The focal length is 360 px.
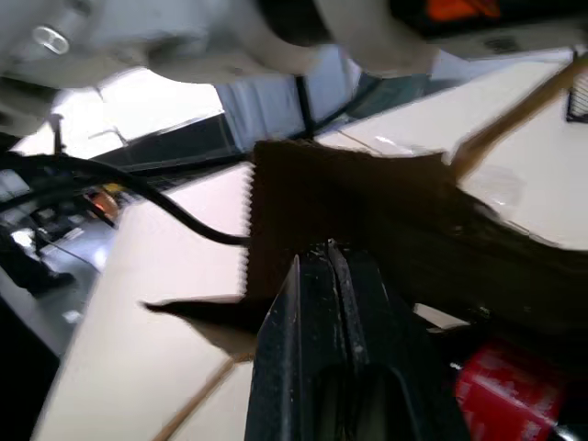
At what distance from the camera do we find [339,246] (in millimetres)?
86

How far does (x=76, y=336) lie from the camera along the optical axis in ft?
1.10

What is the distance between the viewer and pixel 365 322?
6.2 cm

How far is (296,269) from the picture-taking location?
7.7 centimetres

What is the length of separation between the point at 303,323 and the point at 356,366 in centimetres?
1.1

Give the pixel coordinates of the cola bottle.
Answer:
(502,395)

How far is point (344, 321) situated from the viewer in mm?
65

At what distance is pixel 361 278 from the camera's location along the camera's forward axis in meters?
0.07

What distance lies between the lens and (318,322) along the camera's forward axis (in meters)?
0.06

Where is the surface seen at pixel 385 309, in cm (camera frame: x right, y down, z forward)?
(1.7, 1.6, 6.6)

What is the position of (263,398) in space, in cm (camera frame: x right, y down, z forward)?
(-0.4, 2.8, 5.7)

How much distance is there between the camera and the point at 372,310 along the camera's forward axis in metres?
0.07
